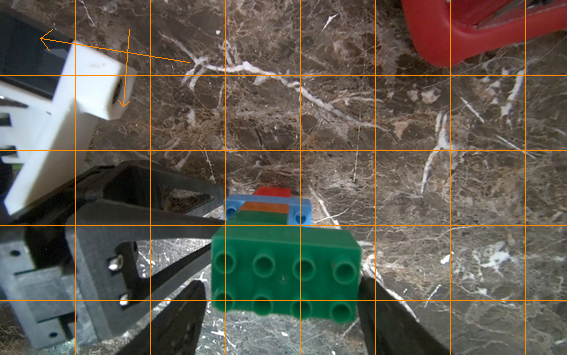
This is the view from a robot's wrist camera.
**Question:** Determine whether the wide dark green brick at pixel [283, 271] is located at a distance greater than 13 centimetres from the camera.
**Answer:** no

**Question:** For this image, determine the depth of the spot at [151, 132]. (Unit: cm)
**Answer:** 20.0 centimetres

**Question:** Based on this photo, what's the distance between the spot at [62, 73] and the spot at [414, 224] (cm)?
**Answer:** 27.1 centimetres

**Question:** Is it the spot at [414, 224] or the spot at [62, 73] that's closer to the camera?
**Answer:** the spot at [62, 73]

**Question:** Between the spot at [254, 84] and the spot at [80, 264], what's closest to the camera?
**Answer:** the spot at [80, 264]

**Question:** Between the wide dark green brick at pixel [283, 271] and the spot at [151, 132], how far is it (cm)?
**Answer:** 19.4 centimetres

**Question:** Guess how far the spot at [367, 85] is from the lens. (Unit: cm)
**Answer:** 18.3 centimetres

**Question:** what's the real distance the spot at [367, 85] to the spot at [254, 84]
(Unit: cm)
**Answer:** 10.6 centimetres

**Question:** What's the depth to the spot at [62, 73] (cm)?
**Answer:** 9.6 centimetres

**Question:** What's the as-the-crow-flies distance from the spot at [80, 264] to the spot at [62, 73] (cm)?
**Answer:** 8.5 centimetres

